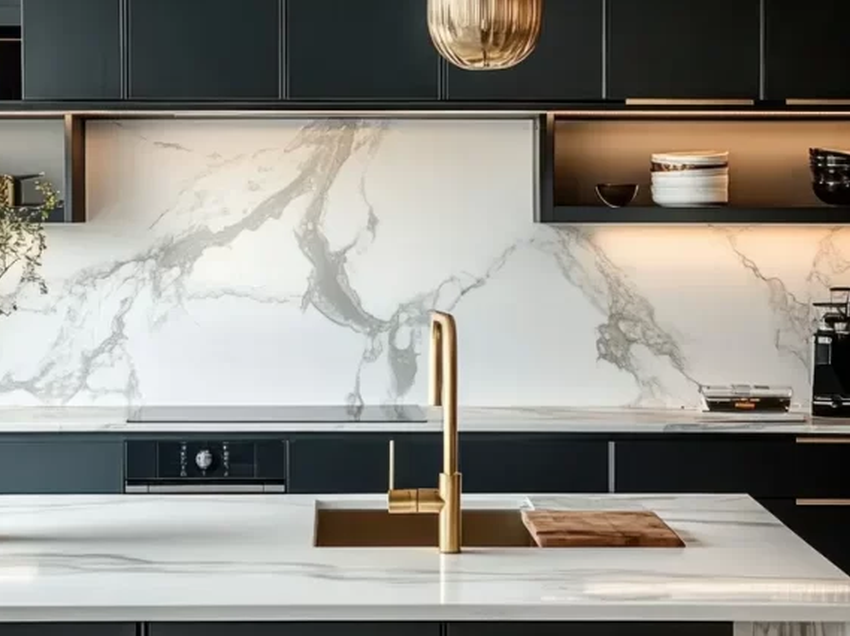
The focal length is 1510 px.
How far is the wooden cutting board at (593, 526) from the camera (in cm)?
243.8
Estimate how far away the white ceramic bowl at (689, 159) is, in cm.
430.1
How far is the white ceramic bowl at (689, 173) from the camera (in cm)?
429.3
